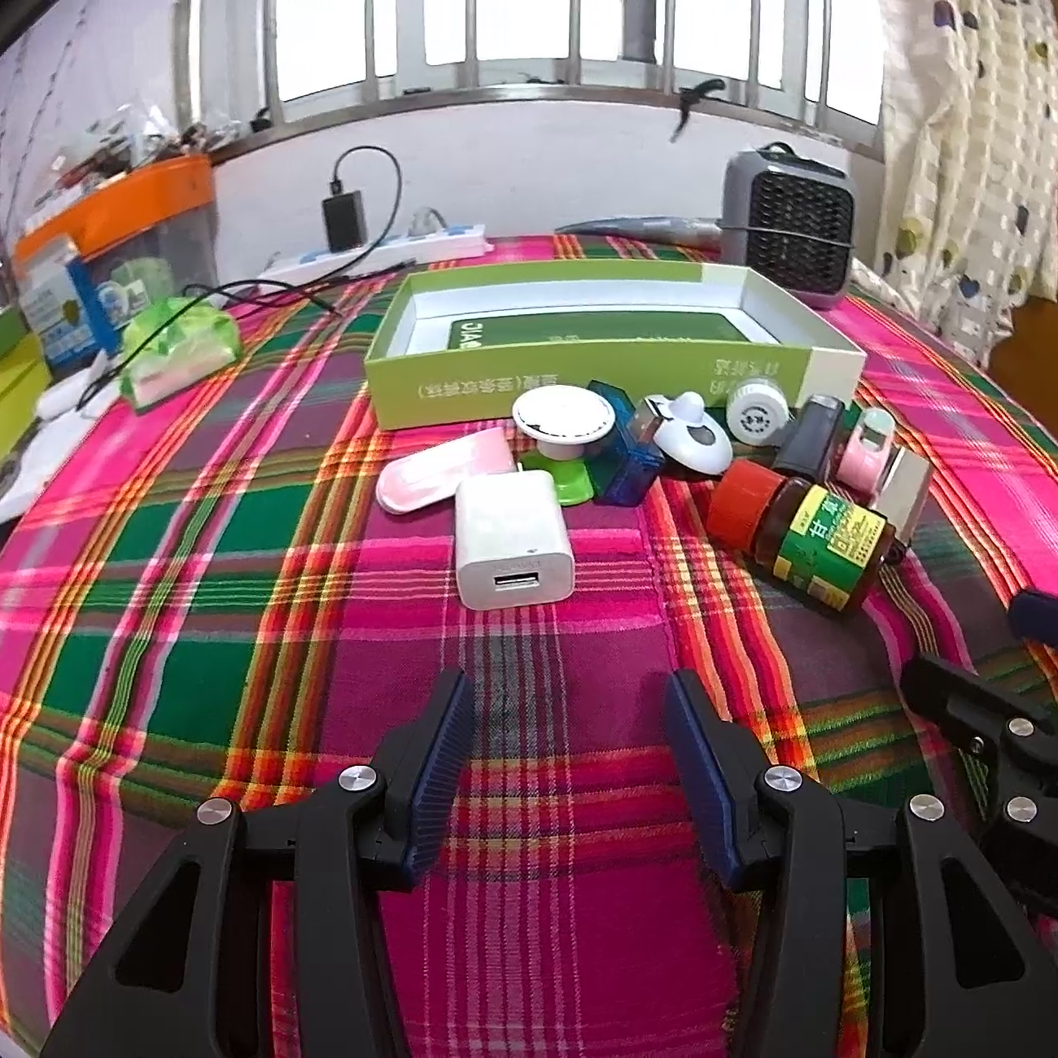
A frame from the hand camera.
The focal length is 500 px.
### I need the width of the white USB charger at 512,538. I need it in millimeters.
31 mm.

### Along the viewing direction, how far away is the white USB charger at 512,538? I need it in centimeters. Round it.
14 cm.

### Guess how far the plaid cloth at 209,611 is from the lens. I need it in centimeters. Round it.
14 cm.

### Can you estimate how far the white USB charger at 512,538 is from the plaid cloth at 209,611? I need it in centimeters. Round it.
11 cm.

